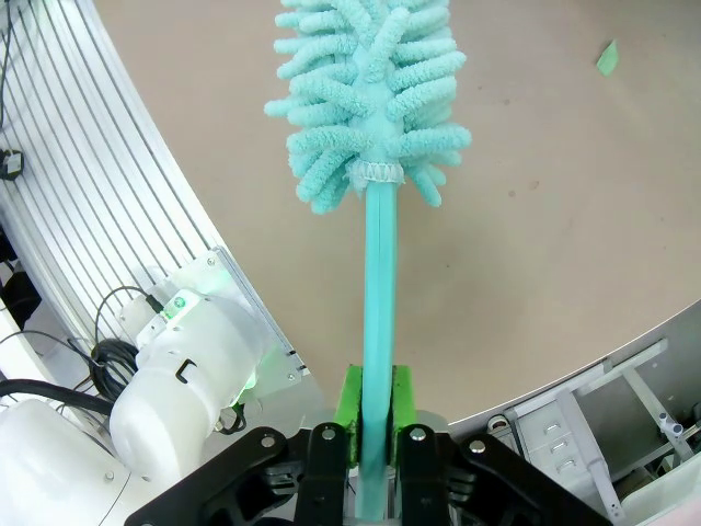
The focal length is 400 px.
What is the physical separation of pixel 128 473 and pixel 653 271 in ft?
1.885

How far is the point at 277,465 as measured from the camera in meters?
0.095

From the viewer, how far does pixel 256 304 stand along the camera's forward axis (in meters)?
0.552

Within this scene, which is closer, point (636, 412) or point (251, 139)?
point (251, 139)

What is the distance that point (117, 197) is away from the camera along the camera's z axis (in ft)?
1.699

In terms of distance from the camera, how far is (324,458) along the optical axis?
91 mm

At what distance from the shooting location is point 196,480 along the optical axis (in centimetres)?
8.3

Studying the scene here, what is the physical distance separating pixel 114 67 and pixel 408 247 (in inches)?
19.07

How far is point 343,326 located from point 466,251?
144mm

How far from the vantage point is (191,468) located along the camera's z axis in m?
0.347

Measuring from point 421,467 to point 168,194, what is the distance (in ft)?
1.729

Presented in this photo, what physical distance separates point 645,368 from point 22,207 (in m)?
2.263

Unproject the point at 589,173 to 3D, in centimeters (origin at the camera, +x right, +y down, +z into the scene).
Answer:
(22.7, -9.2, 31.9)

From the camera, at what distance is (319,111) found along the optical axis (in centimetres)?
11.5

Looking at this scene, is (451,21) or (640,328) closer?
(451,21)

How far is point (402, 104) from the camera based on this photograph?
11.0 cm

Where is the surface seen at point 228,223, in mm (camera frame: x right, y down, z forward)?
(-119, -47, 369)

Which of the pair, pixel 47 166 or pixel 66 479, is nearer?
pixel 66 479

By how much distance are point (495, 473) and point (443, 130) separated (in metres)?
0.100

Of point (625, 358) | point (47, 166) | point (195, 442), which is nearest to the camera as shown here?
point (195, 442)

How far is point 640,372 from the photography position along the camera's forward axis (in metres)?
1.453

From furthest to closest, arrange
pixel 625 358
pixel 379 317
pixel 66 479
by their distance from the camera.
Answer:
pixel 625 358 > pixel 66 479 > pixel 379 317

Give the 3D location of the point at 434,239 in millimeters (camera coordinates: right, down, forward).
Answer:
(77, -29, 358)
